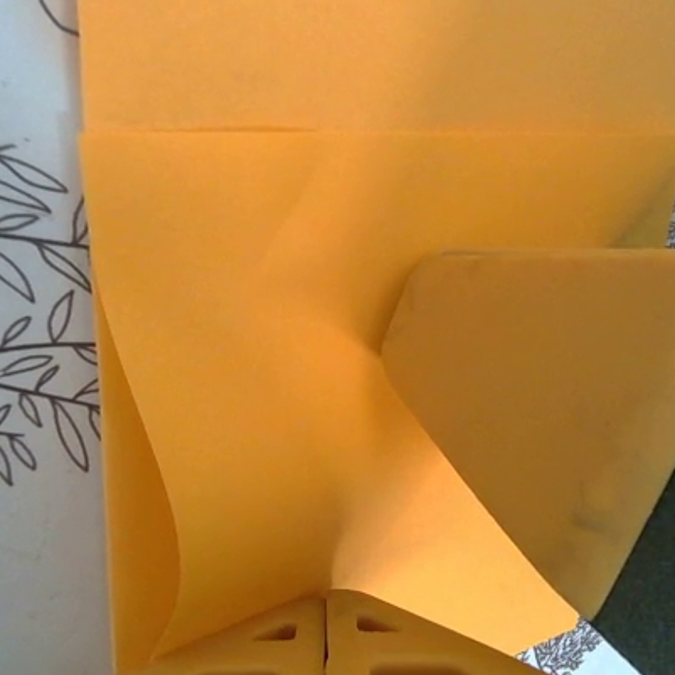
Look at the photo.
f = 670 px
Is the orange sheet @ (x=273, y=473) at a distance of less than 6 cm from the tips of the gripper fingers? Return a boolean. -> True
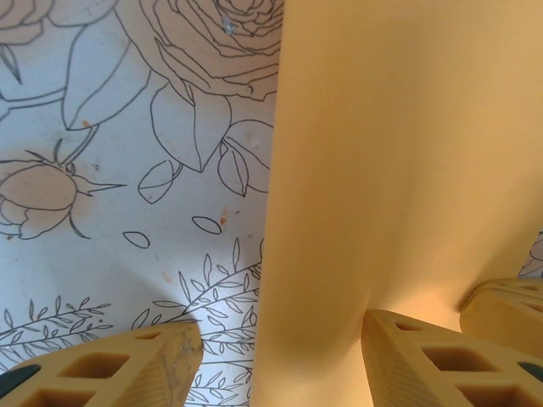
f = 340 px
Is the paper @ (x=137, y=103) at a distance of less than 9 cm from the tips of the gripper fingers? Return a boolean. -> True
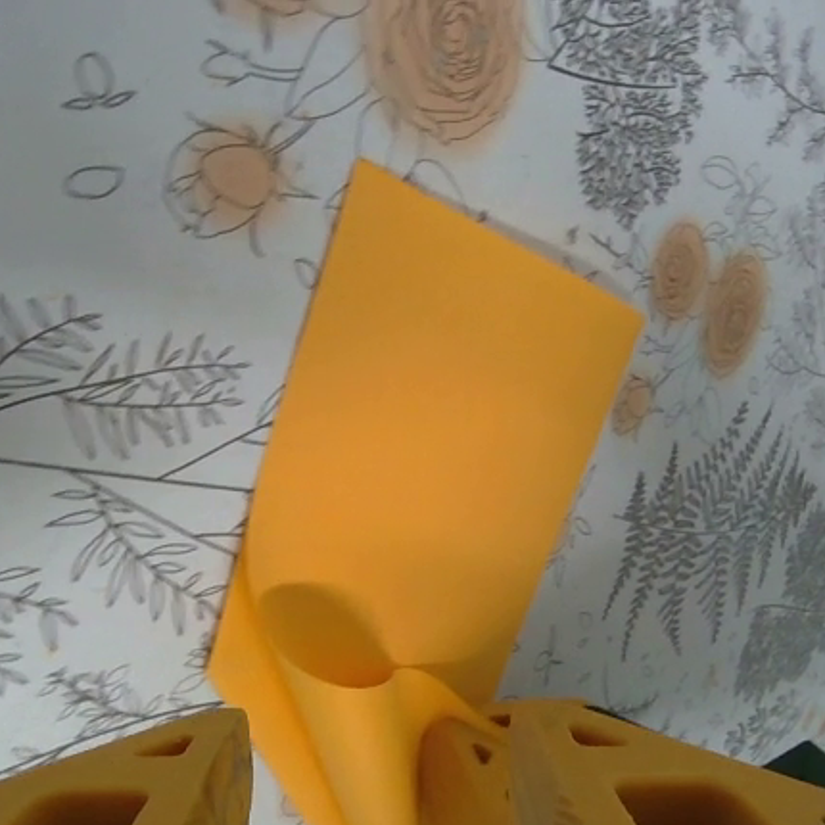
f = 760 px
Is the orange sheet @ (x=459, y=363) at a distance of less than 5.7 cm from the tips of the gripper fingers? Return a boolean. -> False
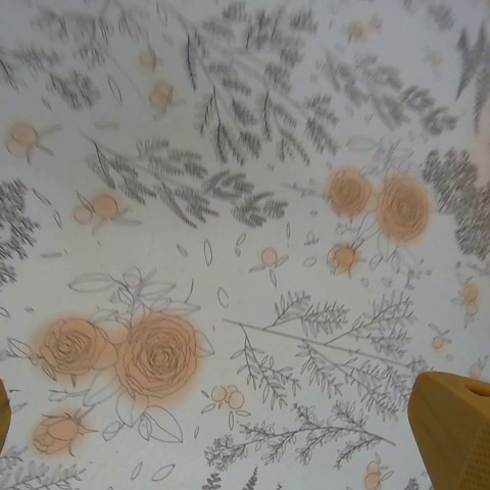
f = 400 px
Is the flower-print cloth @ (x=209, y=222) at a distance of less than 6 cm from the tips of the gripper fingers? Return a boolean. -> False
